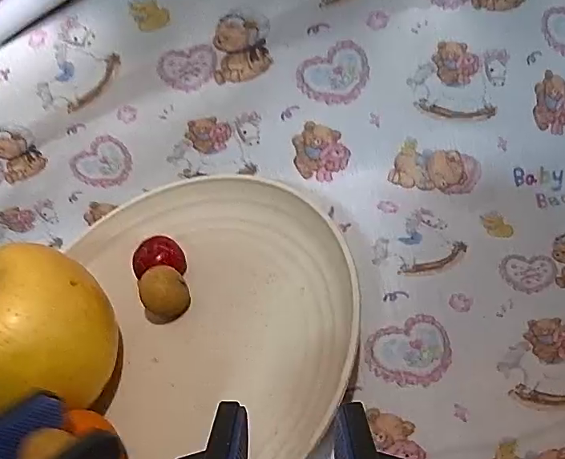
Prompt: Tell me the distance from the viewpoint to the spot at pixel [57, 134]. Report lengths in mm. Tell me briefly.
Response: About 239 mm from the camera.

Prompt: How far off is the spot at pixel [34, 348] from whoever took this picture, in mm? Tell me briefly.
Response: Depth: 165 mm.

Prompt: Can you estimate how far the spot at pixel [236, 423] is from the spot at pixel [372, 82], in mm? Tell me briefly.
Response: Approximately 188 mm.

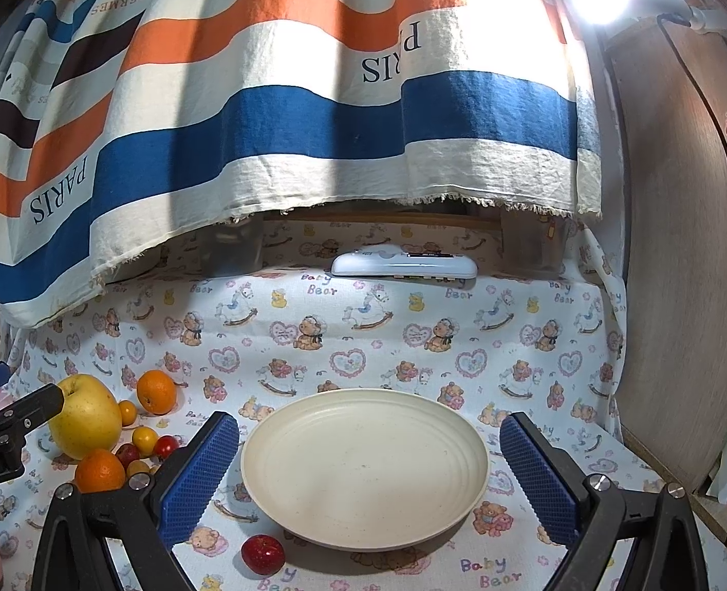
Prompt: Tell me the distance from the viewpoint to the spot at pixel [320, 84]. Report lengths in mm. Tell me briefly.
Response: About 253 mm from the camera.

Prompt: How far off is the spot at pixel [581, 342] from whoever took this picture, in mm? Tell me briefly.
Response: Depth: 309 mm.

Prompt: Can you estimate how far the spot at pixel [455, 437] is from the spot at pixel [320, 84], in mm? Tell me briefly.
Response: Approximately 357 mm.

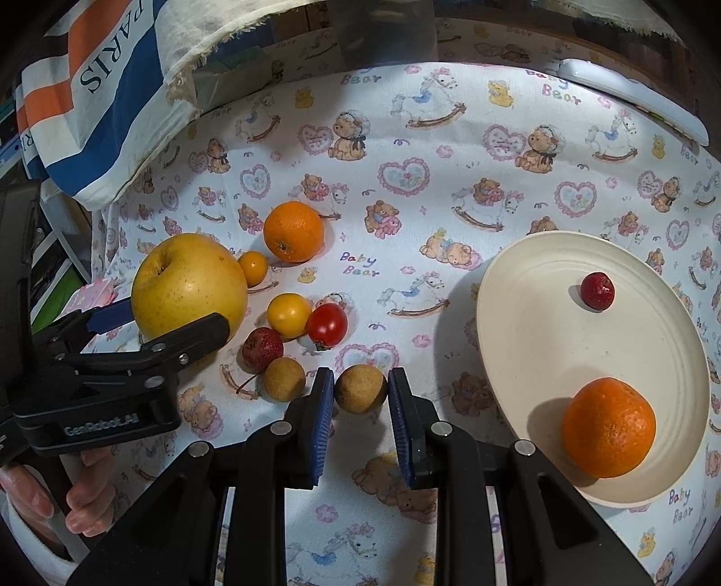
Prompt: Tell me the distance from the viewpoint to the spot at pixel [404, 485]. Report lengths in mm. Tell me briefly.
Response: About 108 mm from the camera.

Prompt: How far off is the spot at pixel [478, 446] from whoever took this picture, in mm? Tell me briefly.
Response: Depth: 66 mm.

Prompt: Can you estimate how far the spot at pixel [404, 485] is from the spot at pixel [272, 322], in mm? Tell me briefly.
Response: Approximately 119 mm.

